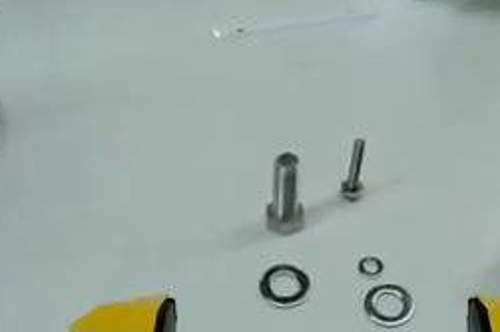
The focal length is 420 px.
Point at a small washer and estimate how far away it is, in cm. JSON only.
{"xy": [273, 273], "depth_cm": 29.7}
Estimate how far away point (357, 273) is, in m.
0.303
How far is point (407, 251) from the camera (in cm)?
32.2
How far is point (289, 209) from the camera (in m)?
0.323
